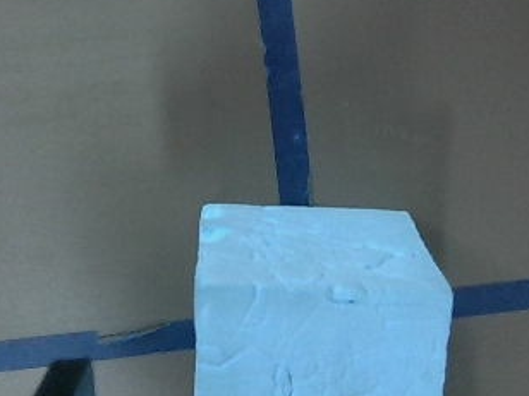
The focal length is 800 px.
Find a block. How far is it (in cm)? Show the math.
Location: (322, 306)
Edge pixels: (197, 349), (446, 354)
Size in pixels = √((446 - 197)² + (354 - 349)²) = 249 px
Physical size ≈ 6.3 cm
Distance from the camera = focal length · physical size / size in pixels = 800 · 6.3 / 249 = 20.2 cm
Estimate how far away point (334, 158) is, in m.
0.26
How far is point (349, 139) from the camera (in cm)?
25.7
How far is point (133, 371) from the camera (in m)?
0.27
